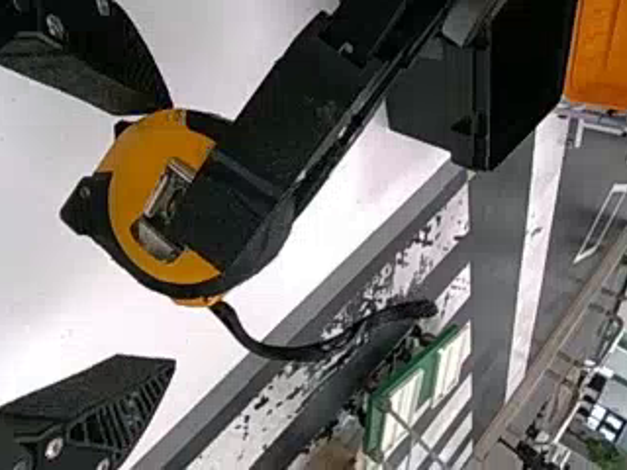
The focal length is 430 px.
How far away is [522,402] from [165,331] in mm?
6718

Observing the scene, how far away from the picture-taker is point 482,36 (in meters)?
0.363

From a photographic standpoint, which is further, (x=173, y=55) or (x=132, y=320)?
(x=132, y=320)

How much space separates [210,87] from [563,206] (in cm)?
440.0

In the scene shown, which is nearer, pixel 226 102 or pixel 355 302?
pixel 226 102

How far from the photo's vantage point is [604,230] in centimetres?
590.8

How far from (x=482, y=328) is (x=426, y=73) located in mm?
3735

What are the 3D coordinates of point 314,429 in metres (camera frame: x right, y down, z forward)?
(0.007, 1.087, 2.368)

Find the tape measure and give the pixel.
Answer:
(128, 185)

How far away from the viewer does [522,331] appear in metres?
4.918

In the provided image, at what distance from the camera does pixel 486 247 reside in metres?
3.016

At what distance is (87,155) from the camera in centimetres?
32.1

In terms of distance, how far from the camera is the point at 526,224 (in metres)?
3.396

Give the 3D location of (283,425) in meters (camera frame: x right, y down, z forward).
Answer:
(-0.150, 0.953, 2.123)

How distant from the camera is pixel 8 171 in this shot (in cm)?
29.2

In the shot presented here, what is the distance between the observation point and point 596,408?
36.046 ft

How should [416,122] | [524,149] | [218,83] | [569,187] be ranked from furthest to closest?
[569,187], [524,149], [416,122], [218,83]

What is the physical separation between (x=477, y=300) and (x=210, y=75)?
3.346 metres
